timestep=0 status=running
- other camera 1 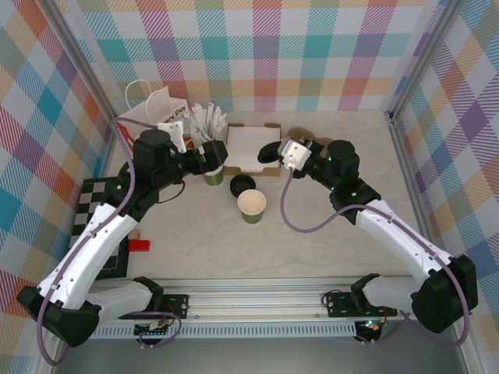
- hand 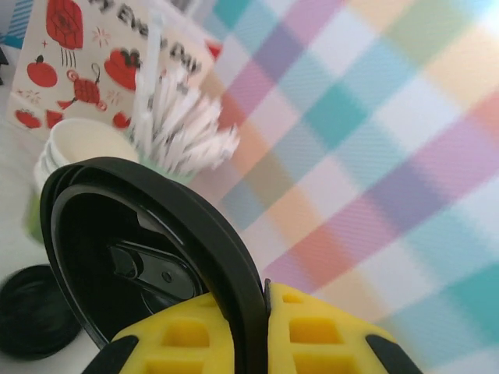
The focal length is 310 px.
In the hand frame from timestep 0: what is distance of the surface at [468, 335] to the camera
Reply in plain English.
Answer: About 42.0 cm.
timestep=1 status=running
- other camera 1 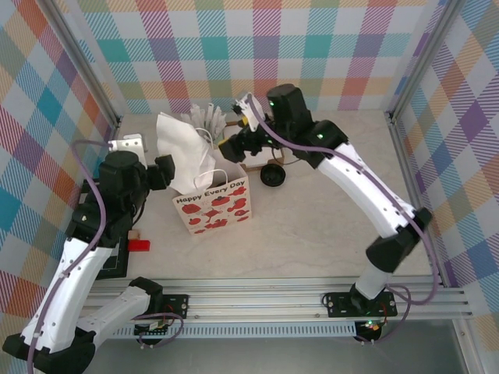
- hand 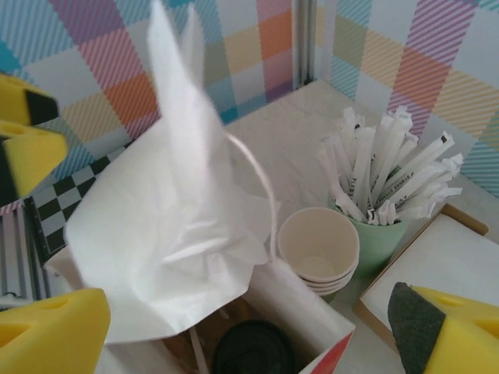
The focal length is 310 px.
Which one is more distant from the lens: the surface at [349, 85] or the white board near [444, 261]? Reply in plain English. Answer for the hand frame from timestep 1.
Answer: The surface at [349, 85] lies farther out.
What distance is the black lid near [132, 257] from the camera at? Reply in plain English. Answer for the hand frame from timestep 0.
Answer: Estimated at 11.0 cm.
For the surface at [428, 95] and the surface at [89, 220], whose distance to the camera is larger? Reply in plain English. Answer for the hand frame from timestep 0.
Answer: The surface at [428, 95] is further away.
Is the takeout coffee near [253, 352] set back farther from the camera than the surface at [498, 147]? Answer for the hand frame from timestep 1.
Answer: No
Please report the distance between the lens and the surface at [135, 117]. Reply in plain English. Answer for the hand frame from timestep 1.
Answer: Its depth is about 64.1 cm.
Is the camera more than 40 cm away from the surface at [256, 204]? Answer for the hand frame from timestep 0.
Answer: Yes
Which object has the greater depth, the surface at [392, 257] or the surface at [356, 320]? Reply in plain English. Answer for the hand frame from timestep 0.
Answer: It would be the surface at [392, 257].
